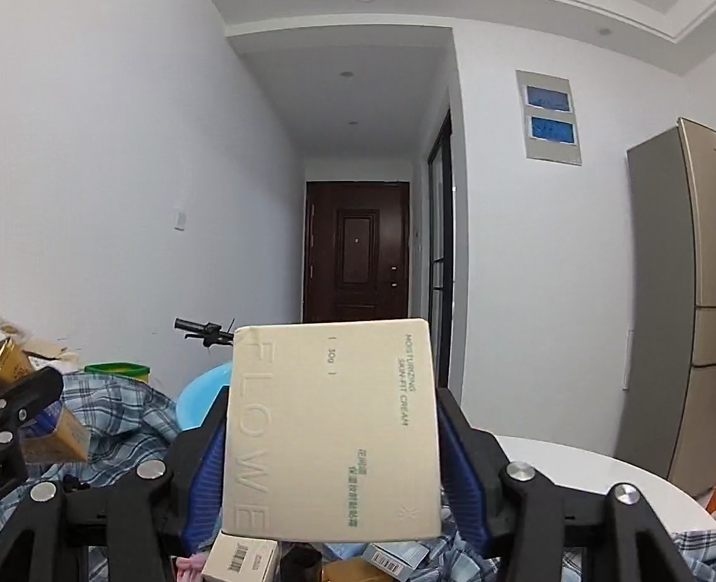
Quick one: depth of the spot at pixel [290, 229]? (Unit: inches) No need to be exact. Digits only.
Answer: 148
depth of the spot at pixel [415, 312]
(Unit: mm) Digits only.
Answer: 4031
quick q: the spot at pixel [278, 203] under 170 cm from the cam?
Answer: no
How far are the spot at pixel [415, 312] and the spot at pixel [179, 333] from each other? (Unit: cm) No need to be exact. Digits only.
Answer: 283
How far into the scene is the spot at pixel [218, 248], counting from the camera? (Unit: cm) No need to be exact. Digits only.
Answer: 198
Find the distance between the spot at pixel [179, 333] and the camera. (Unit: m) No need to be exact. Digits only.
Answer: 1.55
